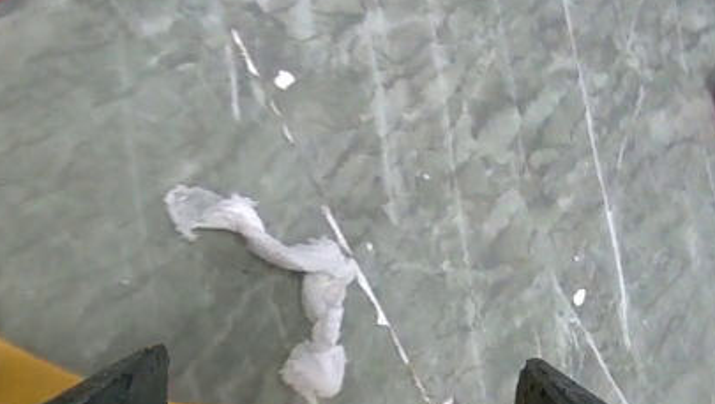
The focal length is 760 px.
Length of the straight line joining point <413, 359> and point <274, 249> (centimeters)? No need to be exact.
Close to 7 cm.
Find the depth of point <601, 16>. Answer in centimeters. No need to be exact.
Close to 34 cm.
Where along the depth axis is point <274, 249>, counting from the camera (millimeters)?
The depth is 223 mm.
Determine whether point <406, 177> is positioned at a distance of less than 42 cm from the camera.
yes
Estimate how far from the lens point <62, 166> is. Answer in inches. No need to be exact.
Roughly 8 in.
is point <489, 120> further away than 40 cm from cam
no
